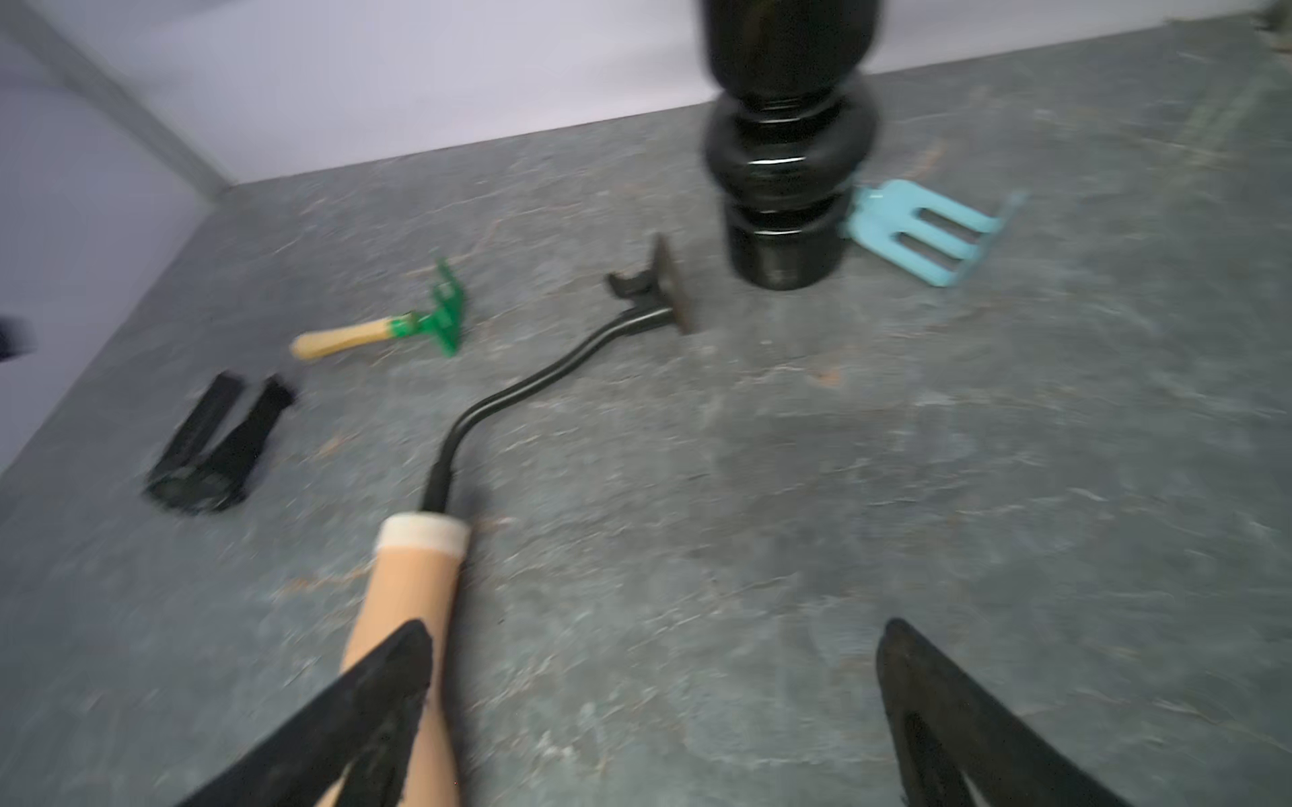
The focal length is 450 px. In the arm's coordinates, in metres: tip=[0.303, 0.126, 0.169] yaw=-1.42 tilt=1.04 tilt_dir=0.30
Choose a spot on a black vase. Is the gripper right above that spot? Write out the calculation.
Black vase: at (796, 119)
Where the gripper would land: (731, 676)
Gap right in the image: about 0.067 m
Gap up in the image: about 0.230 m
Image right, in the arm's axes = (cos(yaw), sin(yaw)) = (cos(-1.42), sin(-1.42)) = (0.150, -0.989)
Image up, in the arm's axes = (-sin(yaw), cos(yaw)) = (0.989, 0.150)
Move = gap right * image right + gap up * image up = 0.067 * (0.150, -0.989) + 0.230 * (0.989, 0.150) = (0.238, -0.032) m
Goal = tip + move = (0.303, 0.126) + (0.238, -0.032) = (0.541, 0.094) m
Distance to move = sqrt(0.238^2 + (-0.032)^2) = 0.240 m
Lined up (within 0.02 m)? 0.240 >= 0.02, so no
